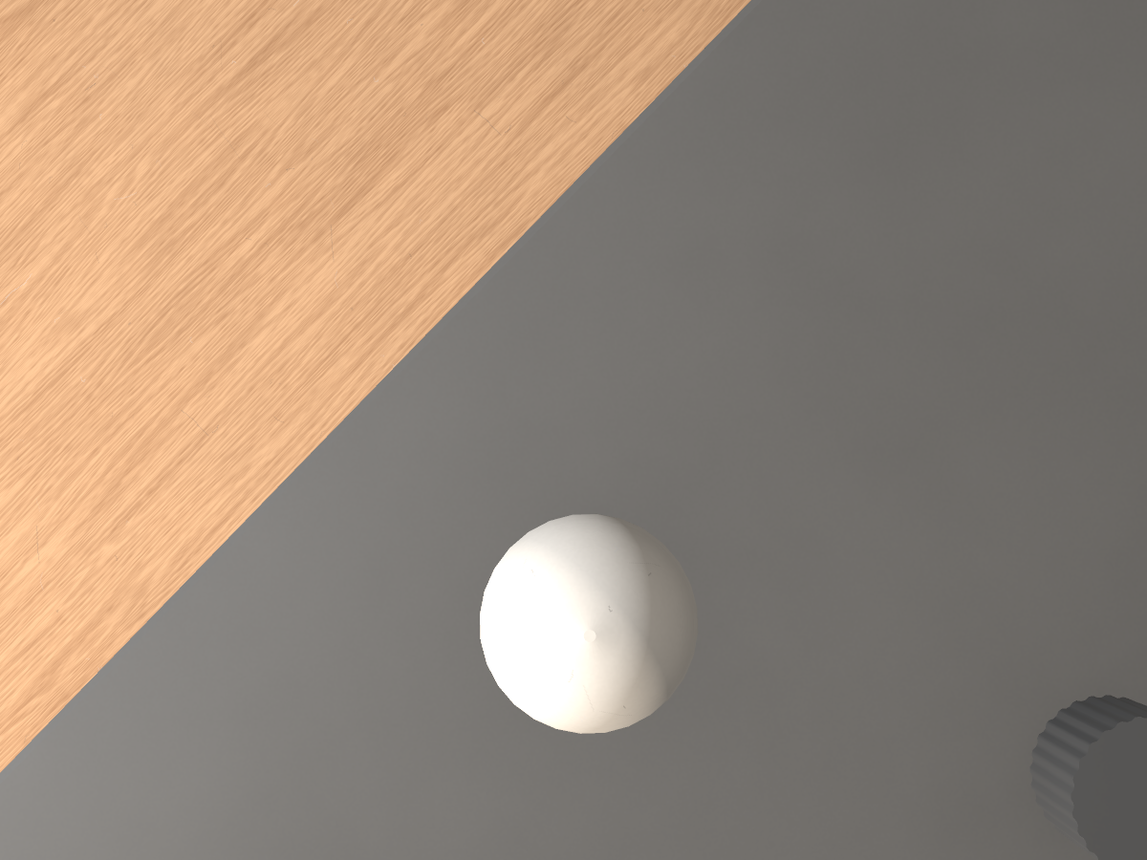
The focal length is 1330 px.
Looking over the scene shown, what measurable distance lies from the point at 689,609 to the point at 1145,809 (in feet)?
0.321

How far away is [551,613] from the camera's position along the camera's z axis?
0.796 feet

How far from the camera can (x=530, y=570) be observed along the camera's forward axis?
0.248 m

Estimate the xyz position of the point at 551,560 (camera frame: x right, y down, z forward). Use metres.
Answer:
(-0.004, 0.024, 0.248)

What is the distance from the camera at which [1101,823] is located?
10.20 inches

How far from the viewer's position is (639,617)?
0.243 metres

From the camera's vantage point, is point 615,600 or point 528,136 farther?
point 528,136

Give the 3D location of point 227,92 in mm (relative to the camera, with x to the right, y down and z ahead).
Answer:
(-280, -274, 1079)

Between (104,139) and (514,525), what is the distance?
2.989ft

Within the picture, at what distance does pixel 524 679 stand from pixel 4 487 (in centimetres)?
93.7

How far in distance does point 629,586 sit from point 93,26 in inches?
39.11

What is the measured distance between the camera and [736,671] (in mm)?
284

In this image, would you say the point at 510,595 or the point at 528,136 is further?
the point at 528,136

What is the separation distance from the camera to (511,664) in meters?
0.248

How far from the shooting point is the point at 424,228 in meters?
1.076

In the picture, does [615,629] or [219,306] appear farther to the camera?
[219,306]

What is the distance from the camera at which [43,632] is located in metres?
1.067
